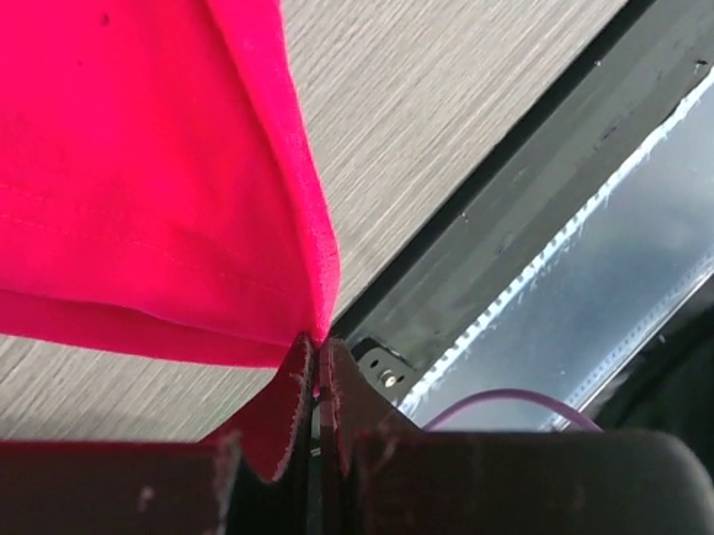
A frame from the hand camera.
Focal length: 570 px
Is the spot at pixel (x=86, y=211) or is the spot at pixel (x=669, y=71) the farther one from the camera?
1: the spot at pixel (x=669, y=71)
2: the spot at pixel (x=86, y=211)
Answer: 1
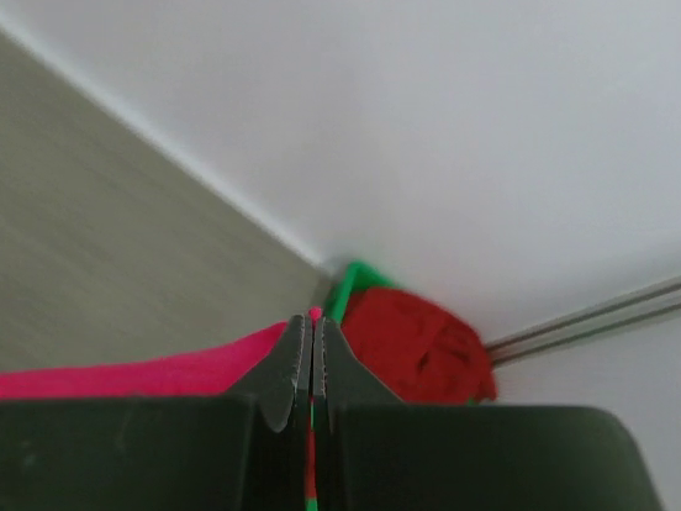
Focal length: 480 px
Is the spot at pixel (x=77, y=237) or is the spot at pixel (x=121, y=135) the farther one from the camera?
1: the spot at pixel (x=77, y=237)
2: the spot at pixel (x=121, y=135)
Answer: 2
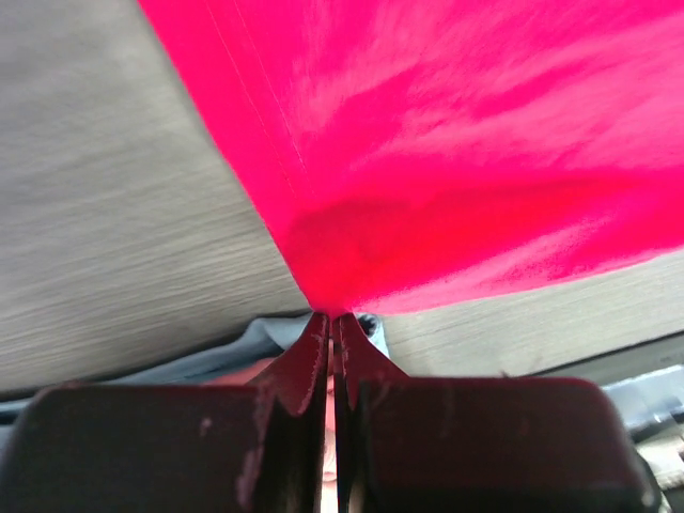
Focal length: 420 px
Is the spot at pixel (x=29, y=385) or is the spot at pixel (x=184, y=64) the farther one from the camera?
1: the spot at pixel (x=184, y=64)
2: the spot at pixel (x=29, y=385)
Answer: 2
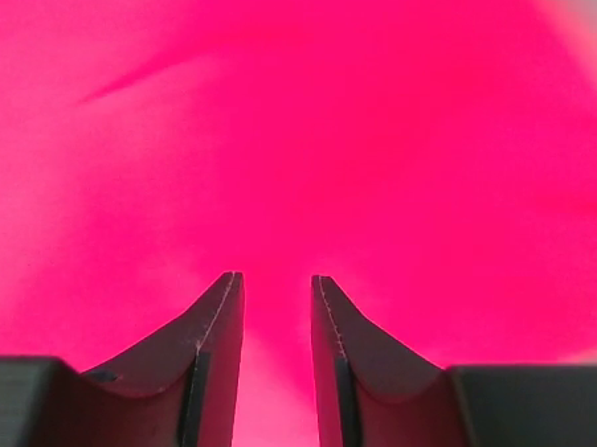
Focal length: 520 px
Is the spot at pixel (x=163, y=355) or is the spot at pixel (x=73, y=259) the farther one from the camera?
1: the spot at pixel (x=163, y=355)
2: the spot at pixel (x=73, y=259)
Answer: 2
